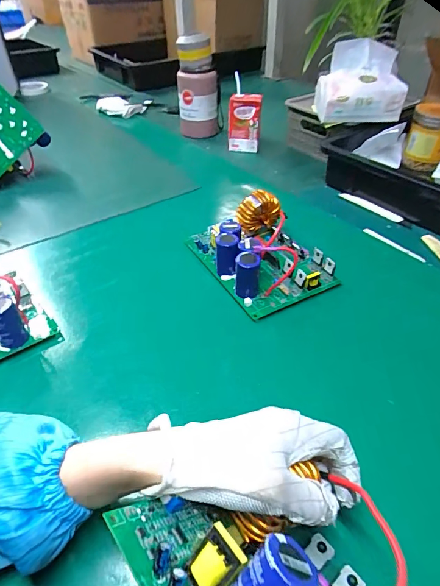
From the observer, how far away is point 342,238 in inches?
23.27

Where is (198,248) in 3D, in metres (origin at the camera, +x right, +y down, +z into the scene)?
(-0.032, -0.065, 0.548)

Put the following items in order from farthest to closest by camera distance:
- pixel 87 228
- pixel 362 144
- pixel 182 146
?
pixel 182 146, pixel 362 144, pixel 87 228

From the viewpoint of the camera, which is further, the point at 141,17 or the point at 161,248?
the point at 141,17

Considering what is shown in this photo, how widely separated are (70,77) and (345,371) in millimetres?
1735

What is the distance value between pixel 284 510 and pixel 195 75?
0.863 metres

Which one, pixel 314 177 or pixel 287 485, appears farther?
pixel 314 177

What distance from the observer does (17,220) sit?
2.072ft

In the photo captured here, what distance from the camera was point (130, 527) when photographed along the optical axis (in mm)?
206

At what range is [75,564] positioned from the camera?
0.265 meters

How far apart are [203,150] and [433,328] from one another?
629 mm

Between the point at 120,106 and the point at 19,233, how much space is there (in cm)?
61.6

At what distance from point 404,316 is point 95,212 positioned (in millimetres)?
501

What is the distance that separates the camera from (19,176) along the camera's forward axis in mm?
747

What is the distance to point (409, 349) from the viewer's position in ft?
1.697

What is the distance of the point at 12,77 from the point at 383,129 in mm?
1330

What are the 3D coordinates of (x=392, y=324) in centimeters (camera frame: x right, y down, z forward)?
(24.0, 4.4, 52.6)

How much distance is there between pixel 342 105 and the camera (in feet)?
2.211

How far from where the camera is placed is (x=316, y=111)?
0.728 m

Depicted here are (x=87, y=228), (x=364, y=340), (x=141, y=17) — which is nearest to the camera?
(x=364, y=340)

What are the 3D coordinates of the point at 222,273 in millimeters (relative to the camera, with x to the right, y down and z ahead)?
(3, -26, 491)

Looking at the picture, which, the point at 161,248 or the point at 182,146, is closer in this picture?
the point at 161,248

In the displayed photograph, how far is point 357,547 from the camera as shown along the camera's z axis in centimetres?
27.8
